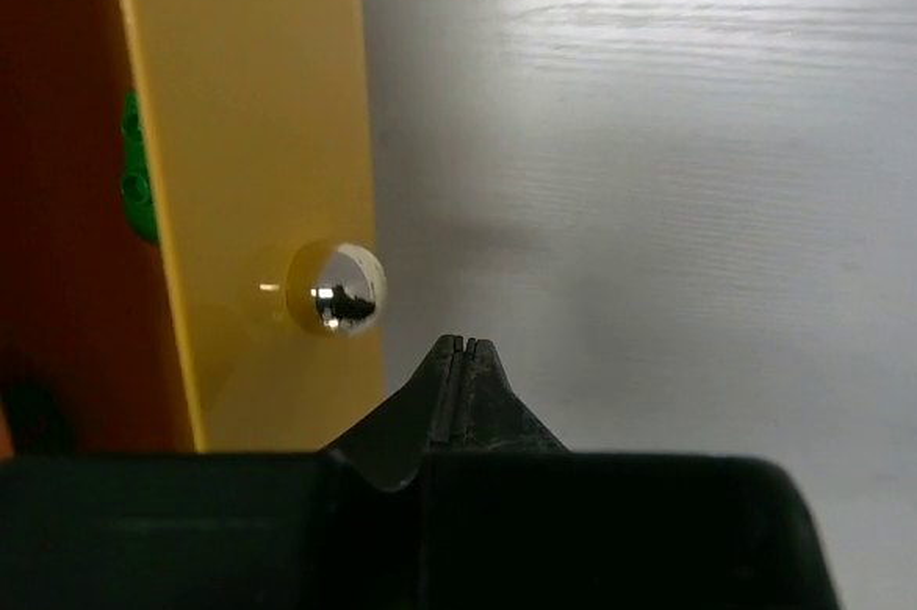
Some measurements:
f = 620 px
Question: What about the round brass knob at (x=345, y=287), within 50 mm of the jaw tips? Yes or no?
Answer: yes

